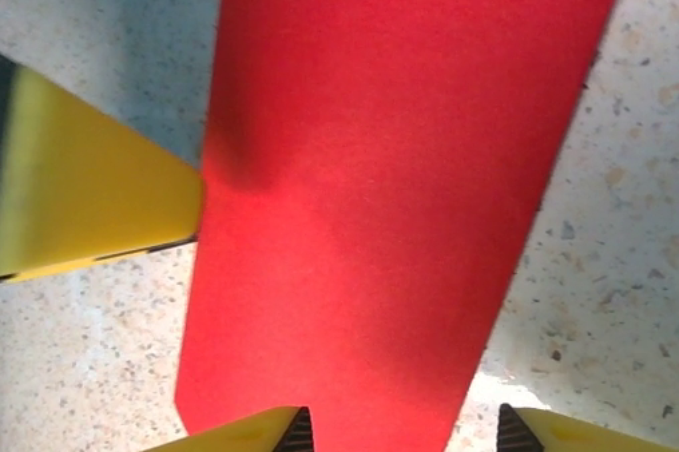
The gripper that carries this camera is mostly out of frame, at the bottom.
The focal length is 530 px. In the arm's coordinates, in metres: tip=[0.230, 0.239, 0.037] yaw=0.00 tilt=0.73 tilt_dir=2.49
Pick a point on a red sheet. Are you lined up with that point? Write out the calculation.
Red sheet: at (402, 62)
Spot straight below the gripper: (484, 385)
Error right in the image ≈ -0.018 m
Error up in the image ≈ 0.074 m
Image right, in the arm's axes = (cos(yaw), sin(yaw)) = (cos(0.00), sin(0.00)) = (1.000, 0.000)
Image up, in the arm's axes = (-sin(yaw), cos(yaw)) = (0.000, 1.000)
Move = error right · image right + error up · image up = -0.018 · (1.000, 0.000) + 0.074 · (0.000, 1.000) = (-0.018, 0.074) m
Goal = tip + move = (0.230, 0.239) + (-0.018, 0.074) = (0.212, 0.313) m
Distance to move = √((-0.018)² + 0.074²) = 0.076 m
Lined up (within 0.02 m)? 0.076 ≥ 0.02, so no
